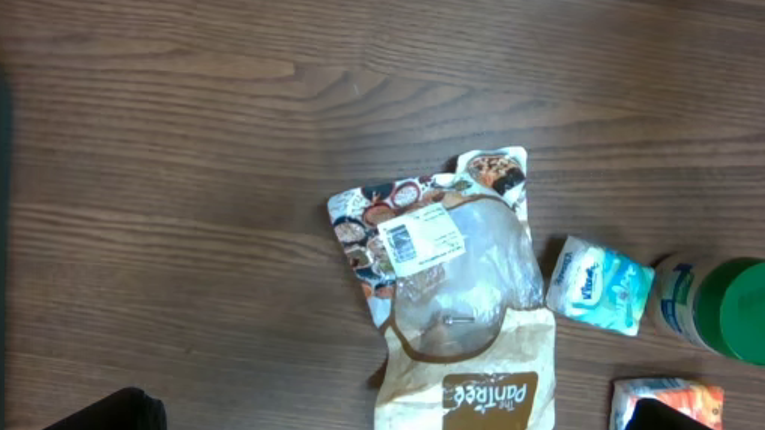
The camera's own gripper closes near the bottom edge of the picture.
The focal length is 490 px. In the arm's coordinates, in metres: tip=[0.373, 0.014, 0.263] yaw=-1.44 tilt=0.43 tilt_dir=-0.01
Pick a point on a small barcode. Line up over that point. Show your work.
Small barcode: pixel (405, 253)
Where the gripper would land: (367, 284)
Error right in the picture ≈ 0.024 m
Error up in the picture ≈ 0.021 m
Picture right, in the arm's axes = (cos(yaw), sin(yaw)) = (cos(-1.44), sin(-1.44)) = (0.130, -0.991)
Picture up, in the arm's axes = (-sin(yaw), cos(yaw)) = (0.991, 0.130)
Move = error right × picture right + error up × picture up = 0.024 × (0.130, -0.991) + 0.021 × (0.991, 0.130) = (0.024, -0.021) m
New position = tip + move = (0.373, 0.014) + (0.024, -0.021) = (0.397, -0.007) m
Length of the move = √(0.024² + (-0.021)²) = 0.032 m
Lined up to begin with (within 0.02 m)? 0.032 ≥ 0.02, so no
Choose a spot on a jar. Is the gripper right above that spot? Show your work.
Jar: pixel (738, 304)
Where the gripper would land: (367, 284)
Error right in the picture ≈ 0.224 m
Error up in the picture ≈ -0.005 m
Picture right, in the arm's axes = (cos(yaw), sin(yaw)) = (cos(-1.44), sin(-1.44)) = (0.130, -0.991)
Picture up, in the arm's axes = (-sin(yaw), cos(yaw)) = (0.991, 0.130)
Move = error right × picture right + error up × picture up = 0.224 × (0.130, -0.991) + (-0.005) × (0.991, 0.130) = (0.024, -0.223) m
New position = tip + move = (0.373, 0.014) + (0.024, -0.223) = (0.397, -0.209) m
Length of the move = √(0.024² + (-0.223)²) = 0.224 m
Lined up (within 0.02 m)? 0.224 ≥ 0.02, so no
